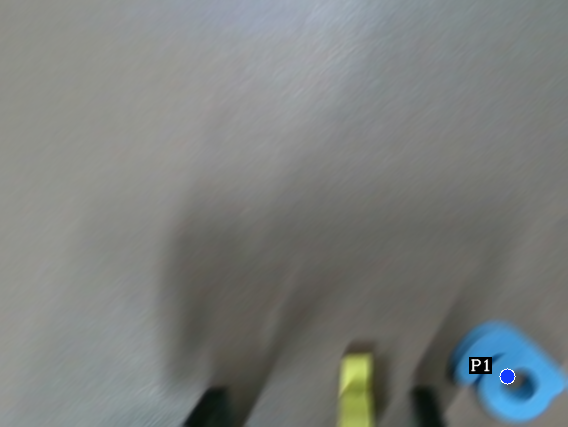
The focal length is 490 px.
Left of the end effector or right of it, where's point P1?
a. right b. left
a
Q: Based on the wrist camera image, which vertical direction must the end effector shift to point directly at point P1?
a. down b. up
b
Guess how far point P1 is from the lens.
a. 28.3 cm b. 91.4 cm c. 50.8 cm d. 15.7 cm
d
